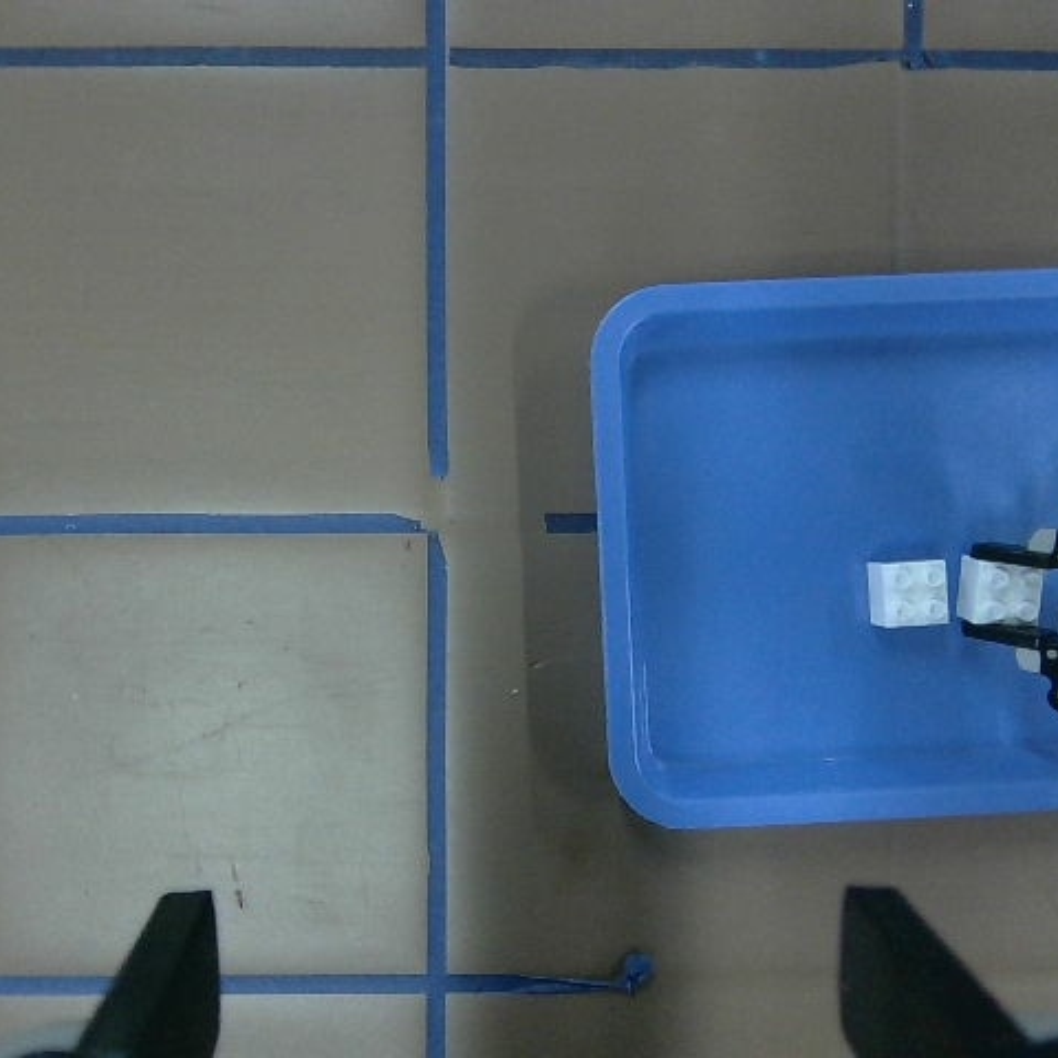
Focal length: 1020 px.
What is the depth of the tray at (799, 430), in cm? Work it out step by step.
True span: about 26.3 cm
Opposite edges: (871, 276), (892, 816)
Apparent span = sqrt((892 - 871)^2 + (816 - 276)^2) = 540 px
Depth = focal length * true span / apparent span = 1020 * 26.3 / 540 = 49.7 cm
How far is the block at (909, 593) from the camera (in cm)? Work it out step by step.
True span: about 3.6 cm
Opposite edges: (868, 596), (945, 591)
Apparent span = sqrt((945 - 868)^2 + (596 - 591)^2) = 77 px
Depth = focal length * true span / apparent span = 1020 * 3.6 / 77 = 47.7 cm
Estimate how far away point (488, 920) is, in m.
0.528
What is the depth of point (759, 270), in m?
0.529
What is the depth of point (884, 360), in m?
0.528
